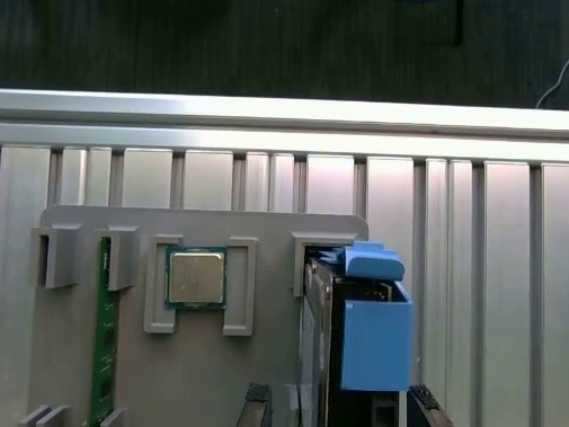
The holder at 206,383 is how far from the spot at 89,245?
Taking depth into account, the spot at 89,245 and the holder at 206,383 are 11 centimetres apart.
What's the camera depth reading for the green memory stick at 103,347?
The camera's distance to the green memory stick at 103,347 comes out to 26 centimetres.
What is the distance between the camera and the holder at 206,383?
By my estimate, the holder at 206,383 is 28 centimetres from the camera.
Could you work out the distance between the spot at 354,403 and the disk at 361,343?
Going straight from the spot at 354,403 to the disk at 361,343 covers 2 centimetres.
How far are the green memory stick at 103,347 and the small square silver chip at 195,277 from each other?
The direct distance between the green memory stick at 103,347 and the small square silver chip at 195,277 works out to 6 centimetres.
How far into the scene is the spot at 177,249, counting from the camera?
The spot at 177,249 sits 27 centimetres from the camera.
